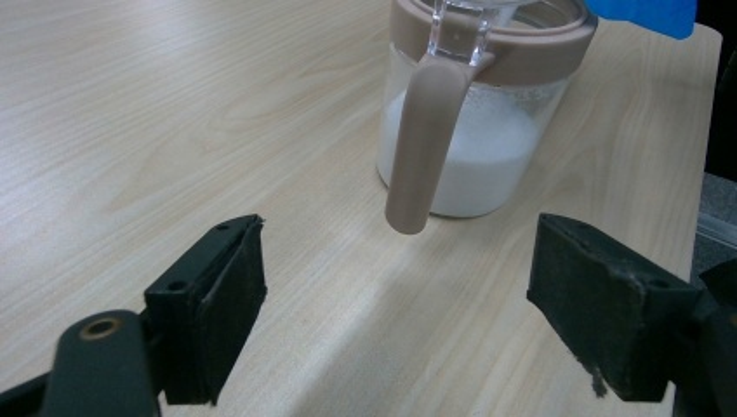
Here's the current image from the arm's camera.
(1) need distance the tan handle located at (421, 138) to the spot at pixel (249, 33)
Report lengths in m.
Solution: 0.260 m.
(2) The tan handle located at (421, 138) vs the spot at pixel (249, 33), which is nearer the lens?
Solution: The tan handle located at (421, 138).
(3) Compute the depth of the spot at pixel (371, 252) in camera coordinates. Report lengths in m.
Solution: 0.176 m.
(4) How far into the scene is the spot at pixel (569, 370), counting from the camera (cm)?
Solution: 14.4 cm.
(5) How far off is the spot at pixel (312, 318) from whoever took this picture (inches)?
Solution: 6.0 in.
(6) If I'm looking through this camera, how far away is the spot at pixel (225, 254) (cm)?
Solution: 7.7 cm.
